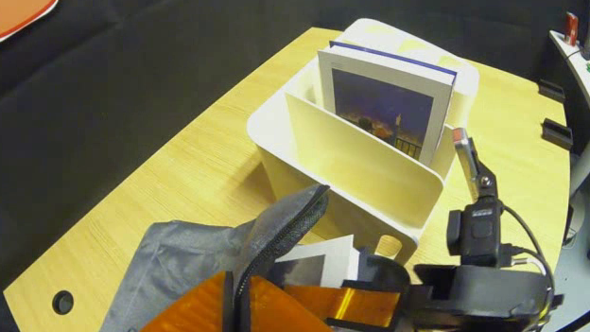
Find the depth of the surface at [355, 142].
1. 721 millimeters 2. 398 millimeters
2.
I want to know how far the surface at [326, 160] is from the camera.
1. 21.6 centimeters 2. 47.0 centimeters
2.
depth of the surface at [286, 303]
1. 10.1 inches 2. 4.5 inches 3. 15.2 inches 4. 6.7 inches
2.
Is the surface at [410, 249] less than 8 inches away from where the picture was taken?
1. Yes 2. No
2.
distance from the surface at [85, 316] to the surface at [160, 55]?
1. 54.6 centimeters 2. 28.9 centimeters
1.
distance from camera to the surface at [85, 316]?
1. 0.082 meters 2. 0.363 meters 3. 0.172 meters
2.
